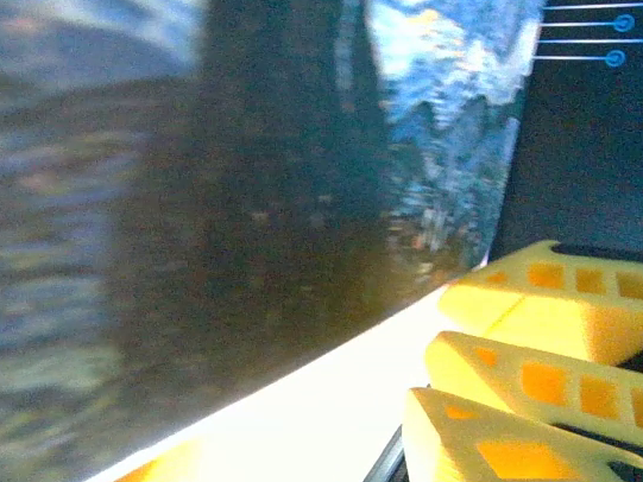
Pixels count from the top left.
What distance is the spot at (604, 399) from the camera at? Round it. Looks like 11 centimeters.
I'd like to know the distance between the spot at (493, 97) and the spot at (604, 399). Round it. Straight line: 8 centimeters.
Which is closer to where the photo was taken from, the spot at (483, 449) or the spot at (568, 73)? The spot at (483, 449) sits closer.
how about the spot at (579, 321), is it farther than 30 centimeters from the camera no
